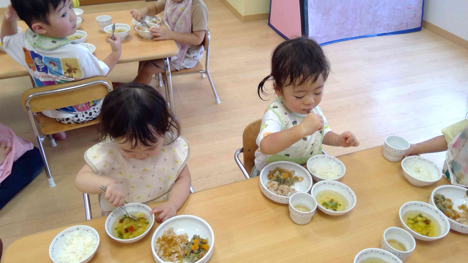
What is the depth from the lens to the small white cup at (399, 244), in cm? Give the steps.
Edges: (383, 232), (413, 250)
Actual span across the line of sight ≈ 9.6 cm
Span in the image = √((413 - 383)² + (250 - 232)²) = 35 px
Focal length ≈ 310 px
Distance = focal length × actual span / span in the image = 310 × 9.6 / 35 = 85.0 cm
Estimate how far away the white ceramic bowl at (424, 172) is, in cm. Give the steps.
Edges: (402, 171), (441, 171)
Actual span across the line of sight ≈ 13.9 cm
Span in the image = 441 - 402 = 39 px
Distance = focal length × actual span / span in the image = 310 × 13.9 / 39 = 110.5 cm
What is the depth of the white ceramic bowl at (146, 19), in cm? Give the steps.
Edges: (132, 21), (162, 19)
Actual span across the line of sight ≈ 22.3 cm
Span in the image = √((162 - 132)² + (21 - 19)²) = 30 px
Distance = focal length × actual span / span in the image = 310 × 22.3 / 30 = 230.4 cm
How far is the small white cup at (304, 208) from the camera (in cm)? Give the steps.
Edges: (302, 192), (302, 224)
Actual span across the line of sight ≈ 9.9 cm
Span in the image = 224 - 192 = 32 px
Distance = focal length × actual span / span in the image = 310 × 9.9 / 32 = 95.9 cm
